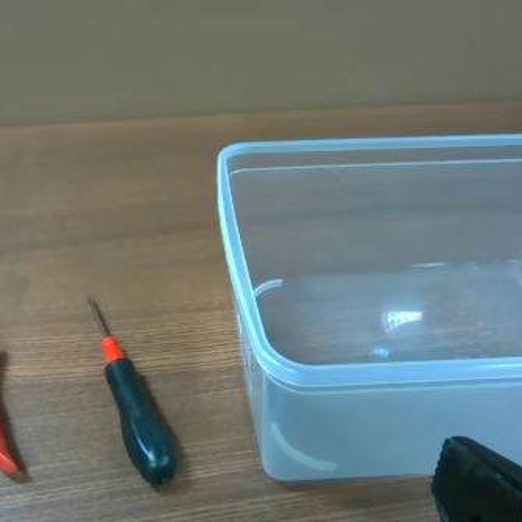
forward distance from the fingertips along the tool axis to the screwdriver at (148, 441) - 4.6 in
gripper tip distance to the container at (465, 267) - 13.7 in
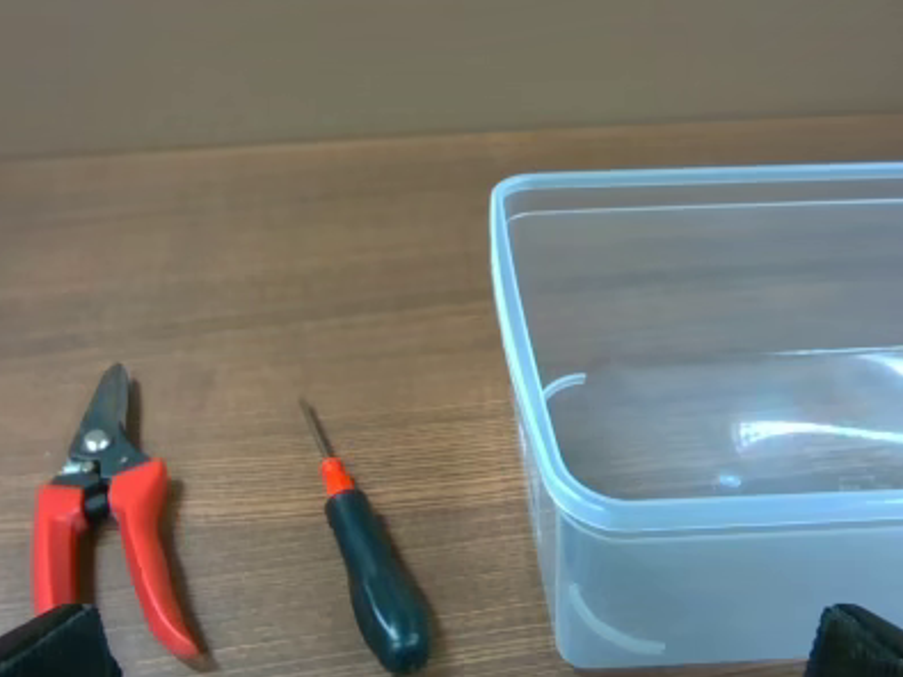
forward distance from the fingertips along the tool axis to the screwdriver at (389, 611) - 4.6 in
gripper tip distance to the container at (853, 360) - 13.6 in
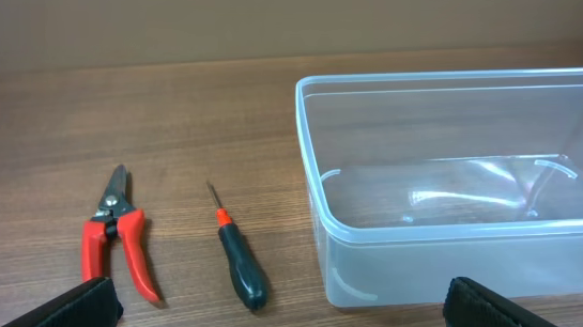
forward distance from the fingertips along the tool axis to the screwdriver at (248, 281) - 4.6 in
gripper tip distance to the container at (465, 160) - 13.7 in
